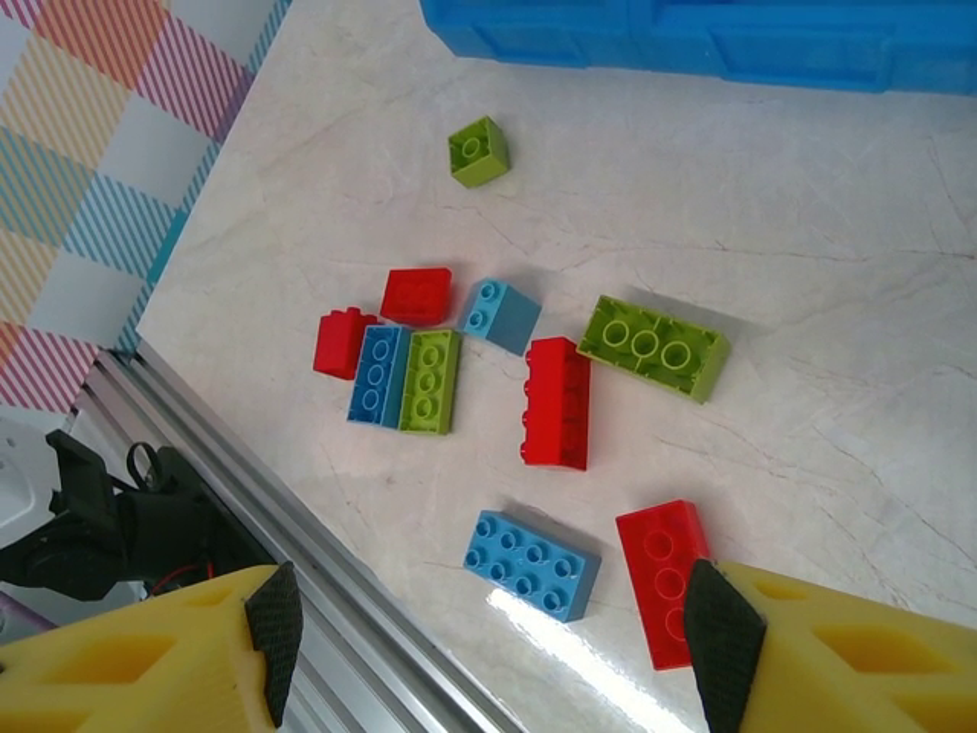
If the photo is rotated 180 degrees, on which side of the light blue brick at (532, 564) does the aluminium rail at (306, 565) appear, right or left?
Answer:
Right.
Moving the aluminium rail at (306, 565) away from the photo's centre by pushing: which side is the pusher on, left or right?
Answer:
Right.
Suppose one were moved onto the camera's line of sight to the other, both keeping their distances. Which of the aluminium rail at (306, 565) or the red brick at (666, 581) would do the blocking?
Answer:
The red brick.
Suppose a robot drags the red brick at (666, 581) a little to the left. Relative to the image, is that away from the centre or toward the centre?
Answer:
Toward the centre.
